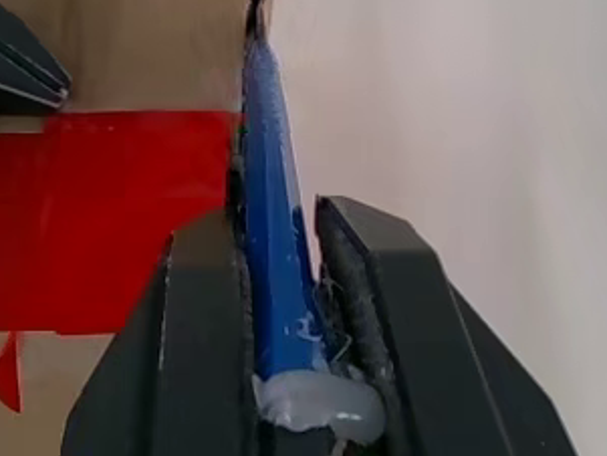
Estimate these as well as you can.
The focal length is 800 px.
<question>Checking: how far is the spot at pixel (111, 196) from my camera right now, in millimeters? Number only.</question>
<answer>149</answer>
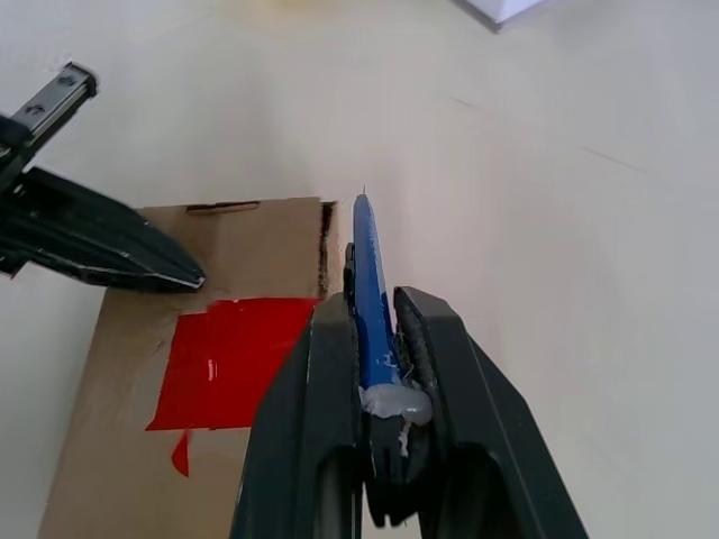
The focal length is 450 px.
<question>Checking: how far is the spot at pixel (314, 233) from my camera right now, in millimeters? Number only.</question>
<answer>177</answer>
